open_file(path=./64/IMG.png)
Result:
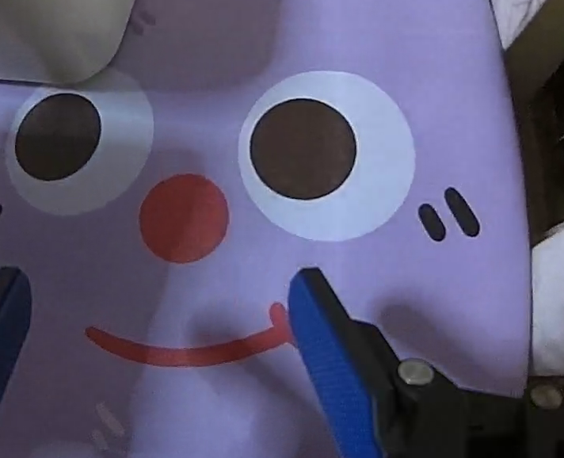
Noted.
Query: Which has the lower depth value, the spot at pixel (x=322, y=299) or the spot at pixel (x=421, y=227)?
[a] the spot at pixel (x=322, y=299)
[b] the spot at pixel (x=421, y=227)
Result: a
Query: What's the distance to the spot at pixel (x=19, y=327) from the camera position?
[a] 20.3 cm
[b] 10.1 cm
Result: b
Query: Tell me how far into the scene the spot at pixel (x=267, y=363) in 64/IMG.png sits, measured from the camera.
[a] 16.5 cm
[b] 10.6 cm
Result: a
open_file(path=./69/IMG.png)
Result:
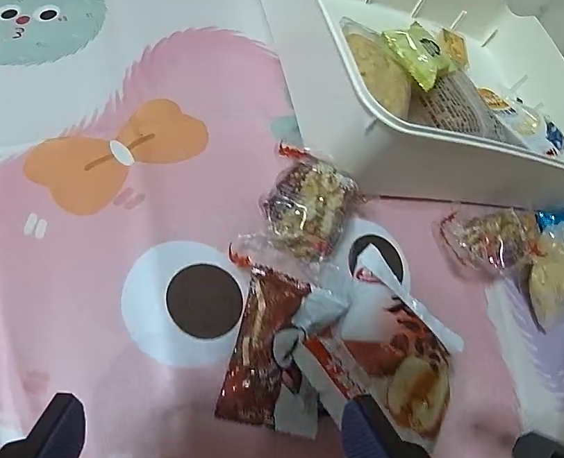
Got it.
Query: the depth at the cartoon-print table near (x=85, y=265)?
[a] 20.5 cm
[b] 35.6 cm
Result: a
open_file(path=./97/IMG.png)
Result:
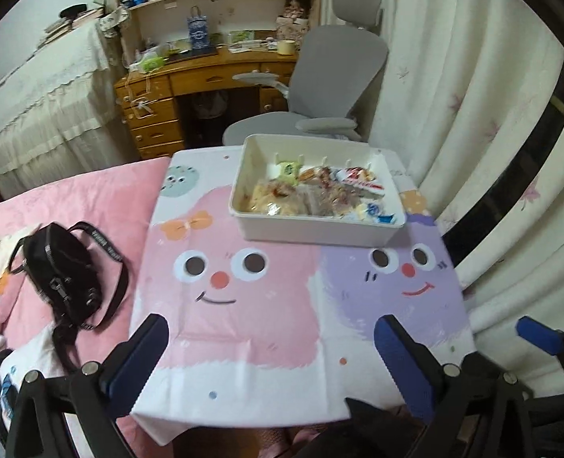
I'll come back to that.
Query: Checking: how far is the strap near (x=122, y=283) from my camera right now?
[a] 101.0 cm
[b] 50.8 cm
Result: b
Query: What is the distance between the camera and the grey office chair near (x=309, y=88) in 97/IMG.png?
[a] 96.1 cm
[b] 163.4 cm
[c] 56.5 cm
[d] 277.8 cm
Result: a
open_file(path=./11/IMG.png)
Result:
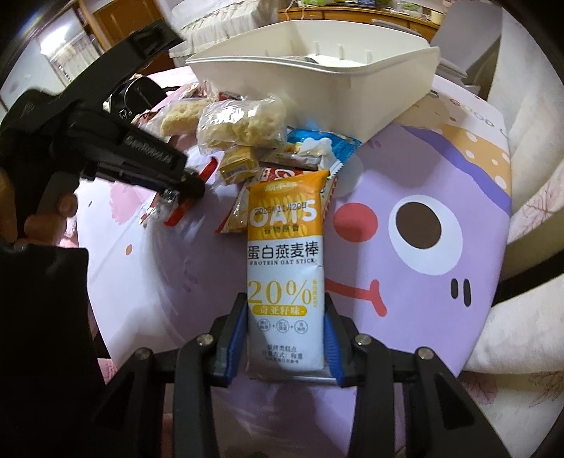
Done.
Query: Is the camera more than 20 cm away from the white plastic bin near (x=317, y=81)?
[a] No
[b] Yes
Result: a
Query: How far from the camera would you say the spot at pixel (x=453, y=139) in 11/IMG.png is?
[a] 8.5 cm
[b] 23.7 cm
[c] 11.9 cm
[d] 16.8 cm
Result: d
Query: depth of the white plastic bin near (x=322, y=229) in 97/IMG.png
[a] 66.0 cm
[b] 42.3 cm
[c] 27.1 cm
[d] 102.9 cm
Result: b
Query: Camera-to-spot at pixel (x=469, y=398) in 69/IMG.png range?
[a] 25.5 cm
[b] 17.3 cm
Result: a
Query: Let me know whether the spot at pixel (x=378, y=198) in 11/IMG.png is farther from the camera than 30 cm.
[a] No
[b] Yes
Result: a
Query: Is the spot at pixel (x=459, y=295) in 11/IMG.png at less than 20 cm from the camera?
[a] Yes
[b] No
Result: a
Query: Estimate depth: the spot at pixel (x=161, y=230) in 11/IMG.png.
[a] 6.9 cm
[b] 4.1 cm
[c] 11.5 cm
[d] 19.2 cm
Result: d
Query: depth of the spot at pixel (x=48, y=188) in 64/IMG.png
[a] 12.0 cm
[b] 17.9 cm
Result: b
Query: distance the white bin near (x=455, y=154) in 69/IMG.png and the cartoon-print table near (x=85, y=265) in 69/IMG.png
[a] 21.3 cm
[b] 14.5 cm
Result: a
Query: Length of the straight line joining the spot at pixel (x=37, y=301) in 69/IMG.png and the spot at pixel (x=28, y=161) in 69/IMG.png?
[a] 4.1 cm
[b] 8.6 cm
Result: b
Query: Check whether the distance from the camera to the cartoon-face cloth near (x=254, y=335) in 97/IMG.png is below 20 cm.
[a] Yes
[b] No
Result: b
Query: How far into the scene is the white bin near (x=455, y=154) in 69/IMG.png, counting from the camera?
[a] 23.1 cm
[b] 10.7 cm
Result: a
